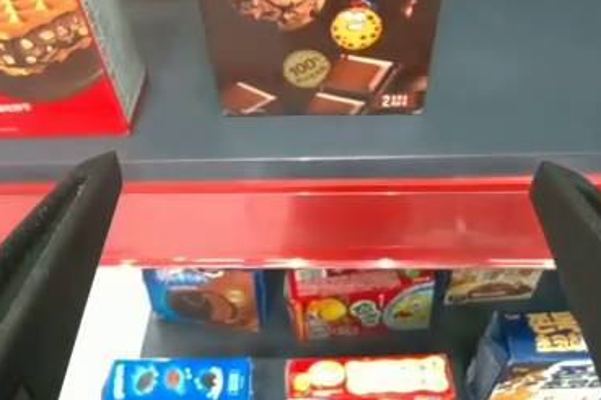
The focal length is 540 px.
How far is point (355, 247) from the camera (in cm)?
22.4
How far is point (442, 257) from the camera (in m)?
0.223
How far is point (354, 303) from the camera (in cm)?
55.0
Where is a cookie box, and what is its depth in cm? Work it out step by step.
Location: (368, 394)
Edges: (289, 396), (455, 392)
Size in the image = sqrt((455 - 289)^2 + (396 - 392)^2) = 166 px
Real size ≈ 14.8 cm
Depth = focal length * real size / size in the image = 540 * 14.8 / 166 = 48.1 cm
